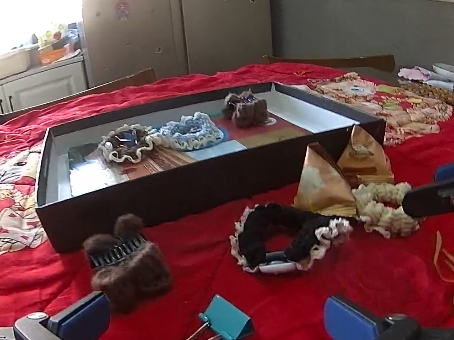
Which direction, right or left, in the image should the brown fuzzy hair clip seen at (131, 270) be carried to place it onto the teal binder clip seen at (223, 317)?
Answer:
right
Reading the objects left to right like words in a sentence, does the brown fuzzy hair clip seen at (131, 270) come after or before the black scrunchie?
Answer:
before
